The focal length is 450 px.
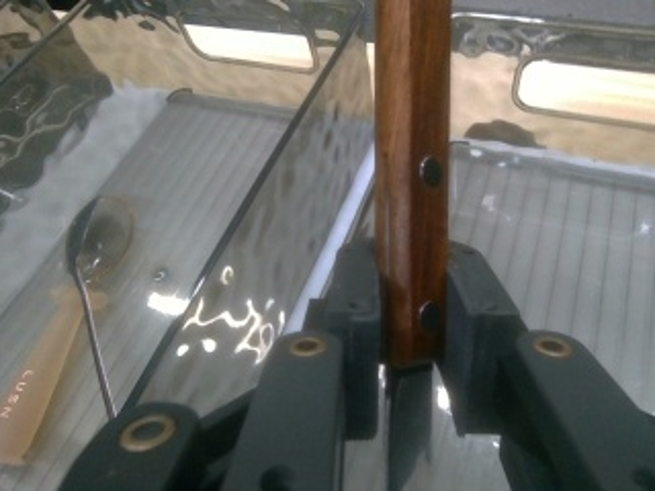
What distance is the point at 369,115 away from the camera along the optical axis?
0.241 meters

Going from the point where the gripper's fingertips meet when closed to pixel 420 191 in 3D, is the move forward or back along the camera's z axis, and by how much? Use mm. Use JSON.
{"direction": "back", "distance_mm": 27}

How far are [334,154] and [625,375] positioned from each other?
0.156 m

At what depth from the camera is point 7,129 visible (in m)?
0.227

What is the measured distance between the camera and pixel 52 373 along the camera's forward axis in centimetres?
21.4

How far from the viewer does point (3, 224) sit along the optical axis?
236 millimetres

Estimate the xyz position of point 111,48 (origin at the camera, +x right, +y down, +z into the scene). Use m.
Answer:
(-0.123, -0.114, 0.266)

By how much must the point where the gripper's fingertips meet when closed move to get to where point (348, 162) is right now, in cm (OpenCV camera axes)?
(-0.7, -4.9, 11.9)

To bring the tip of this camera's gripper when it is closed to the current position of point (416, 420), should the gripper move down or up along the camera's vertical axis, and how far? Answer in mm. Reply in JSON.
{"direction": "down", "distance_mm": 28}

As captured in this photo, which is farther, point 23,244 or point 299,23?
point 23,244

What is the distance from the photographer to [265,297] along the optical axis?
0.595 ft

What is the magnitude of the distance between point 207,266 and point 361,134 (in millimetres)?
126

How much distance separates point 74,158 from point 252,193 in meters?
0.160

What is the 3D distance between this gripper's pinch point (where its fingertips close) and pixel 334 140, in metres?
0.110

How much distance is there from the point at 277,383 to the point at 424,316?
1.41 inches

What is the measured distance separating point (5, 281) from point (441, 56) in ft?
0.829

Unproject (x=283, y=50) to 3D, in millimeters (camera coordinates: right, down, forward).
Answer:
(-24, -108, 247)

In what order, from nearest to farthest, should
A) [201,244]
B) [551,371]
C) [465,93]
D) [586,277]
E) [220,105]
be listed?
[551,371] → [586,277] → [465,93] → [201,244] → [220,105]

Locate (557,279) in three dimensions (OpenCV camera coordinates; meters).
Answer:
(0.105, 0.015, 0.194)

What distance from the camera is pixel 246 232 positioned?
0.513 ft

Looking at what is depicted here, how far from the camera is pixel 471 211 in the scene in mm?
220

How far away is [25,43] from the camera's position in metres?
0.270

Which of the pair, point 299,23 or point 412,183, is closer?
point 412,183

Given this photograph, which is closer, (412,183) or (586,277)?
(412,183)

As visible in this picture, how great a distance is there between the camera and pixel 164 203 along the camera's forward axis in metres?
0.263

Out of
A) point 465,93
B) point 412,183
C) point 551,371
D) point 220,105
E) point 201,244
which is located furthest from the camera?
point 220,105

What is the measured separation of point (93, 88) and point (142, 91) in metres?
0.035
